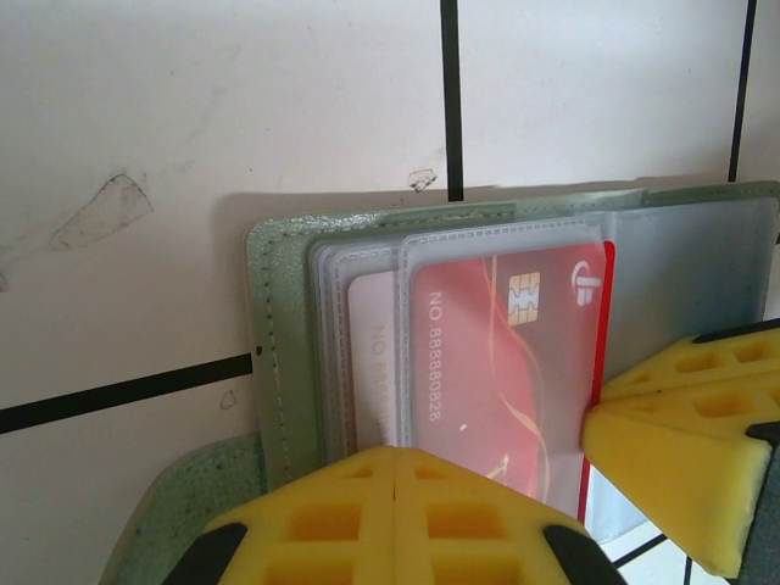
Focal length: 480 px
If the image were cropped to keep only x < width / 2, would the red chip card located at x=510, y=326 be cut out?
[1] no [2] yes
[2] yes
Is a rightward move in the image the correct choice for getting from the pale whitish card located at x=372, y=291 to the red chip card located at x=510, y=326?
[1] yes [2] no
[1] yes
